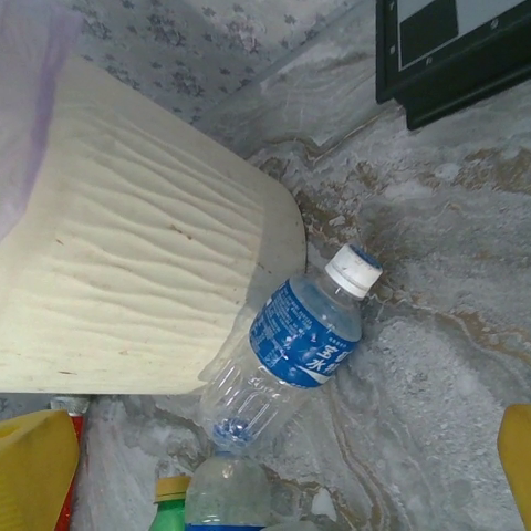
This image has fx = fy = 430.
Please work out how wide the blue-labelled bottle @ x=305, y=331 is. (in centimetres) Leave out the unit. 6.1
Longest visible extent of the blue-labelled bottle @ x=305, y=331, in centimetres? Leave out the unit. 16.2
Is the green bottle @ x=169, y=492 or is the blue-labelled bottle @ x=305, y=331 the farther one from the camera? green bottle
